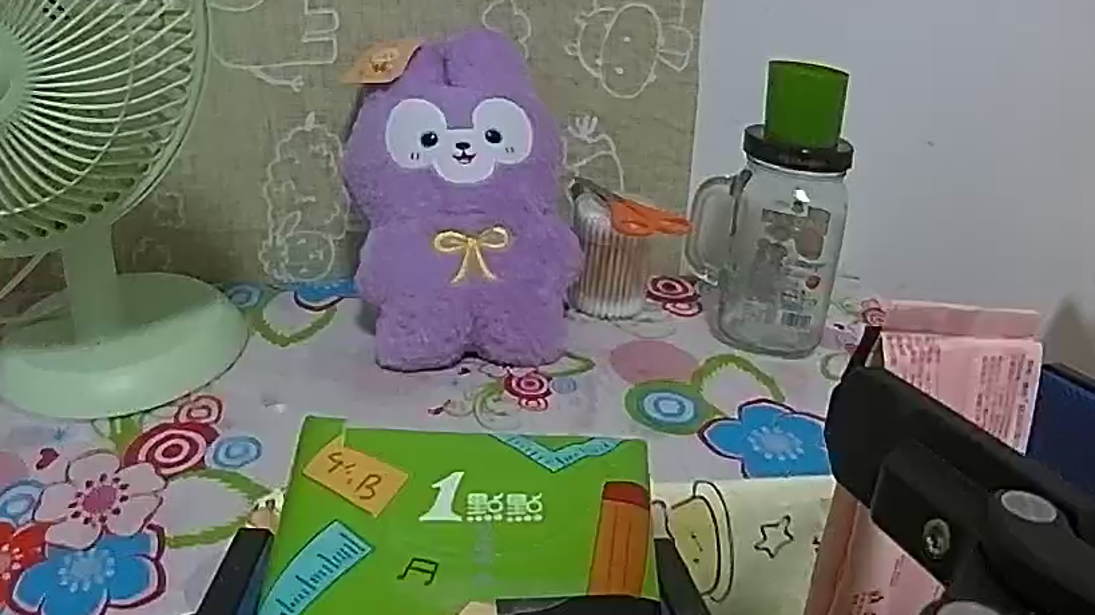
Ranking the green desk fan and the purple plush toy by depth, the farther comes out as the purple plush toy.
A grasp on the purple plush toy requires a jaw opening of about 11.7 cm.
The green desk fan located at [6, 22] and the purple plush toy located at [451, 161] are 26.5 cm apart.
